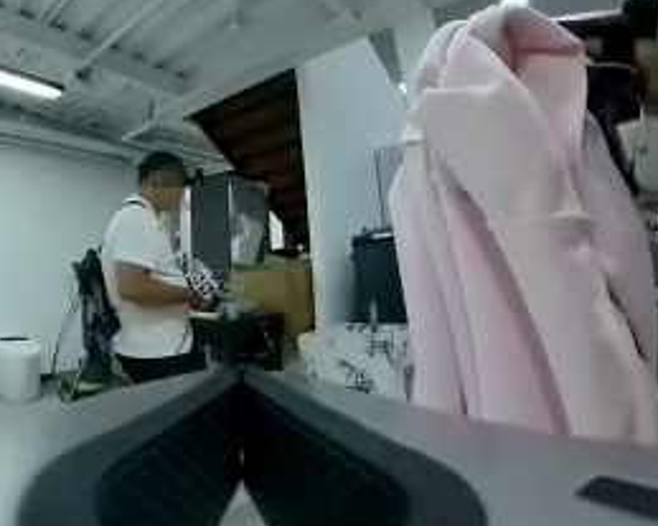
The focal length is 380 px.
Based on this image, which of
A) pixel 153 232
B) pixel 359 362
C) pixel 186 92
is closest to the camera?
pixel 153 232

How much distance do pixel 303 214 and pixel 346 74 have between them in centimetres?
170.4

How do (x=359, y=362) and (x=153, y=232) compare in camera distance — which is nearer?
(x=153, y=232)

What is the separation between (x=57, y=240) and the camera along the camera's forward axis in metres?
3.355

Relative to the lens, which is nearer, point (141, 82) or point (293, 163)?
point (141, 82)

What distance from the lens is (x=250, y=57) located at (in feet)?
8.325

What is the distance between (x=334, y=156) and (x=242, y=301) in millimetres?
1332

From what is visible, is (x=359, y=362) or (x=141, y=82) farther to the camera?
(x=141, y=82)

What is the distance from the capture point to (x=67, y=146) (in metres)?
3.303

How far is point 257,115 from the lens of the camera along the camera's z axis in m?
3.397

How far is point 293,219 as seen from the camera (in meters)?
4.563

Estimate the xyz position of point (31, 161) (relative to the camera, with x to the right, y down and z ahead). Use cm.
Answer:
(-301.0, -95.6, 307.0)

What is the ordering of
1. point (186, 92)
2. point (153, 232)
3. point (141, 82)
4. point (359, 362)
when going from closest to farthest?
point (153, 232) → point (359, 362) → point (141, 82) → point (186, 92)

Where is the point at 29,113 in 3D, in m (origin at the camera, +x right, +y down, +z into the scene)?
(-3.030, -1.462, 2.941)

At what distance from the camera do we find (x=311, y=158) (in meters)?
2.694

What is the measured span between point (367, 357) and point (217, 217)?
76.69 inches

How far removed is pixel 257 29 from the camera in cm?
248.0

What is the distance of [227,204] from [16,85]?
1.928 metres

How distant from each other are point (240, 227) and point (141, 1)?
1936 mm

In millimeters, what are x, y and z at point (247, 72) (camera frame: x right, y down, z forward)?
(-580, -1451, 2645)

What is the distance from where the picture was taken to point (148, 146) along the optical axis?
3838 mm

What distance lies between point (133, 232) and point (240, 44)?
6.766 ft

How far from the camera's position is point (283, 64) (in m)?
2.618
